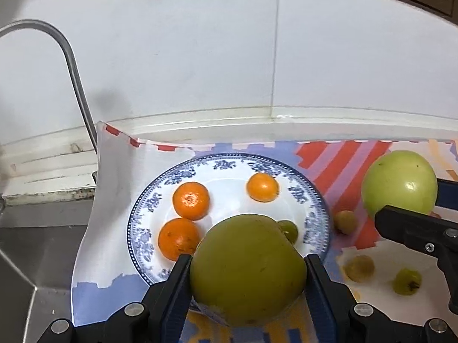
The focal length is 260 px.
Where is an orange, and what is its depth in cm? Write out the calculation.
Position in the image: (190, 198)
Opposite edges: (172, 195), (209, 205)
Apparent size = sqrt((209 - 172)^2 + (205 - 195)^2) = 38 px
Real size ≈ 3.9 cm
Distance = focal length * real size / apparent size = 260 * 3.9 / 38 = 26.7 cm
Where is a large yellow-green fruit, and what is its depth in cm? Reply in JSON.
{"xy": [247, 272], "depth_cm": 9.1}
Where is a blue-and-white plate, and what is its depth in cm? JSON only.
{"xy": [224, 173], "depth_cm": 33.4}
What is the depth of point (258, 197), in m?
0.29
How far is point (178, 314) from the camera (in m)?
0.09
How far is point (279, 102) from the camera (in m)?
0.36
